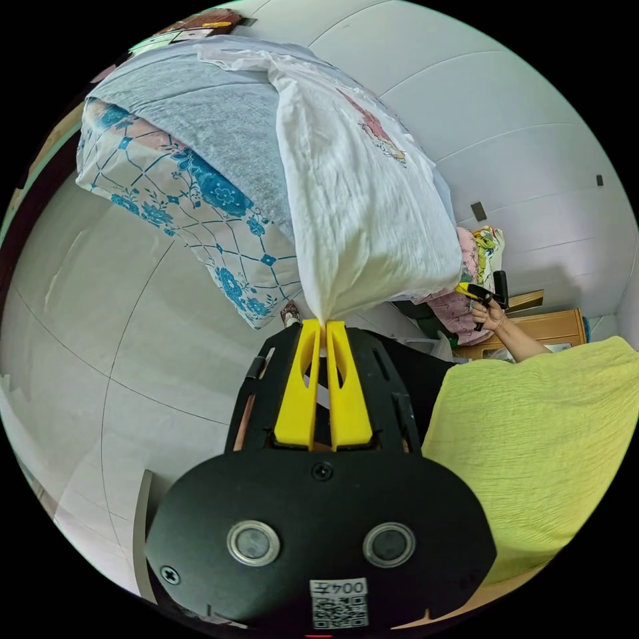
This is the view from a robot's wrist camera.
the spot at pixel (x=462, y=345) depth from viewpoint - 2.033 metres
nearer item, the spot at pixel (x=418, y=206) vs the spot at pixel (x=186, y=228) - The spot at pixel (x=186, y=228)
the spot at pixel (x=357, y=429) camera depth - 0.063 metres
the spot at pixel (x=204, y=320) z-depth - 1.036 metres
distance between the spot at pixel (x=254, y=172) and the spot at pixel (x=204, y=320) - 1.114 metres
